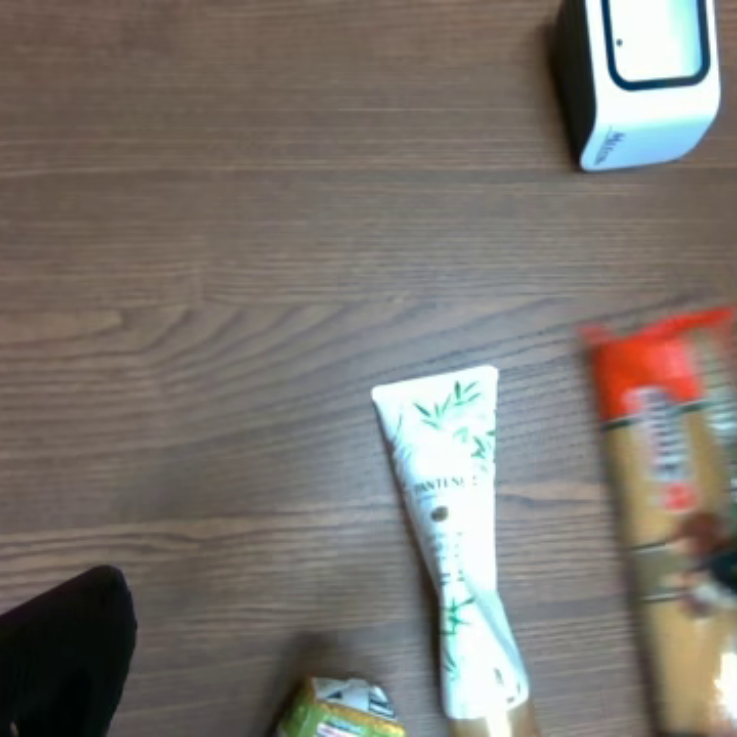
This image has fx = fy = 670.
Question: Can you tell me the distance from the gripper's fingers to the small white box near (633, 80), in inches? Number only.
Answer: 15.6

